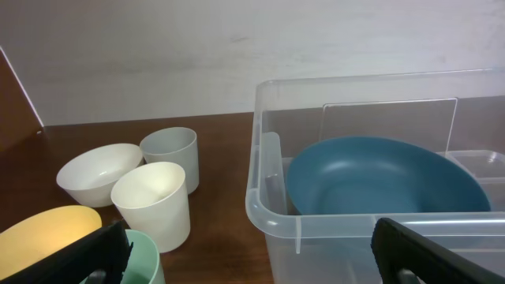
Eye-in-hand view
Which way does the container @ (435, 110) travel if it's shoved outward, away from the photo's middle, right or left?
Right

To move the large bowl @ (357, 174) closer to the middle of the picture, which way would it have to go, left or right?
Left

